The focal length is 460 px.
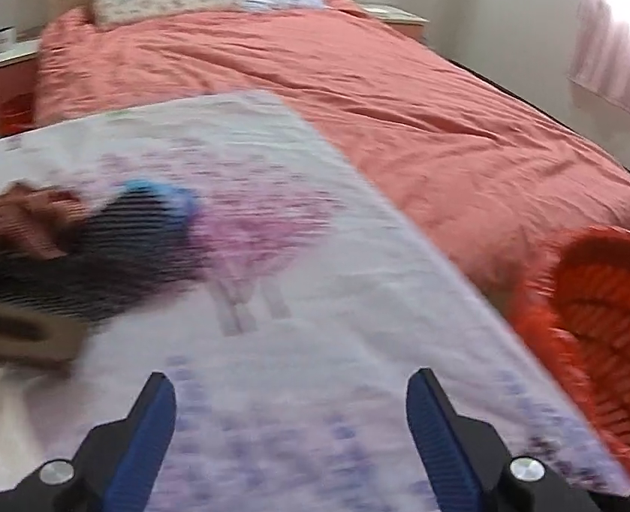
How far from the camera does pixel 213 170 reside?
0.34 meters

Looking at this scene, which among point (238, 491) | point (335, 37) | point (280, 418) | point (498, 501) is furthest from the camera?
point (335, 37)

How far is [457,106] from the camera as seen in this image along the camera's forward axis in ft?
3.99

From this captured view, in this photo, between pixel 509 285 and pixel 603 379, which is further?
pixel 509 285

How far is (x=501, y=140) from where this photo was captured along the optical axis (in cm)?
108.1

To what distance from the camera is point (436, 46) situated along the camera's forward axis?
288.7cm

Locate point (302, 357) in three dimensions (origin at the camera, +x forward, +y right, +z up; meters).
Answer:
(0.222, -0.006, -0.049)

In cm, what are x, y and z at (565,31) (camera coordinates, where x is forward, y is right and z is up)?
(217.7, 146.6, 130.7)

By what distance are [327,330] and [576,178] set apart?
98.8 cm

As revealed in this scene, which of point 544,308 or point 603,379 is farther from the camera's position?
point 603,379

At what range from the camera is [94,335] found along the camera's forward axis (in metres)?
0.22

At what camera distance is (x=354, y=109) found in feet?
3.65

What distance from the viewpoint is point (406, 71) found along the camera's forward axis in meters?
1.41

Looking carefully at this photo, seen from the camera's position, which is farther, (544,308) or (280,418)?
(544,308)

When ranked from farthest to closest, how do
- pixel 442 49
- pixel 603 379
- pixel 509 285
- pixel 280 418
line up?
pixel 442 49 → pixel 509 285 → pixel 603 379 → pixel 280 418

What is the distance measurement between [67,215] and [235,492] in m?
0.16

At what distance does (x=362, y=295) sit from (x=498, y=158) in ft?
2.78

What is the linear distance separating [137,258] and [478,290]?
60.8 cm

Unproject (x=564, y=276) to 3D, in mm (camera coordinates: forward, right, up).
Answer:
(364, 218, -17)

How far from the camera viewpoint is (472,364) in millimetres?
226

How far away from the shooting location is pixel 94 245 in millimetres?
235

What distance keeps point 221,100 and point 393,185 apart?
44.2 cm

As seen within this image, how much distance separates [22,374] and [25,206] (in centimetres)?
8.3
